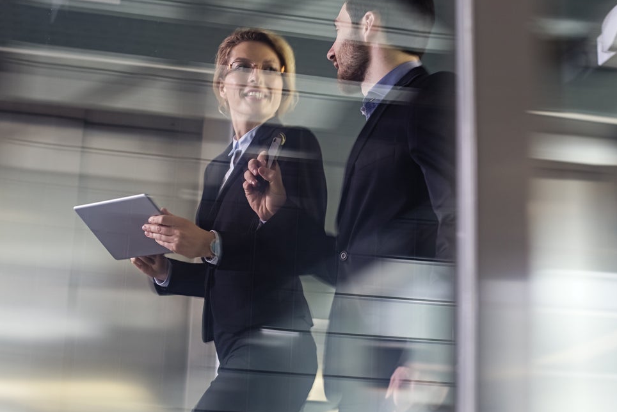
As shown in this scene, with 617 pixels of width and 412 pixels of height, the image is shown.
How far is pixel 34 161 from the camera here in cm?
106

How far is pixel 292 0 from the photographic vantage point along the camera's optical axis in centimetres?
122

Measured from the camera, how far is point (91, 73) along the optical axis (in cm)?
111

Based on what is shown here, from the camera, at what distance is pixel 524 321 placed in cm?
111

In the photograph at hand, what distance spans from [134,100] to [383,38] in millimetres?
477

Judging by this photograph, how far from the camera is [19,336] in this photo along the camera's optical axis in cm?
102

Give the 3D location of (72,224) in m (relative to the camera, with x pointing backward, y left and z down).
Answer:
(-1.06, 0.38, 0.03)

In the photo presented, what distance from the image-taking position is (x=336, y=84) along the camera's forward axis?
3.97 feet

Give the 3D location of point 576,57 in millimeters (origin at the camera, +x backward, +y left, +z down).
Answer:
(-1253, -502, -276)

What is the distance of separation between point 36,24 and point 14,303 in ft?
1.49

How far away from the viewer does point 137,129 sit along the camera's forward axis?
110 centimetres

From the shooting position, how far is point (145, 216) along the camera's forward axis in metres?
1.11

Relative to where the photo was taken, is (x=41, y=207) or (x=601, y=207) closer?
(x=41, y=207)

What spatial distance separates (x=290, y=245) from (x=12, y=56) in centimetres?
55

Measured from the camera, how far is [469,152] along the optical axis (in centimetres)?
114

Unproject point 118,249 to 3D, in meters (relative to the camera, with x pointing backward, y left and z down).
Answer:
(-1.08, 0.31, 0.07)

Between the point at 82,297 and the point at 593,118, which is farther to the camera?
the point at 593,118

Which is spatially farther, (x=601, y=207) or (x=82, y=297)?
(x=601, y=207)

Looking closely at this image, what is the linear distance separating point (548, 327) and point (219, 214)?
23.4 inches

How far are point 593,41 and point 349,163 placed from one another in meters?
0.54

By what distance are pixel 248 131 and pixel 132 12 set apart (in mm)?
279
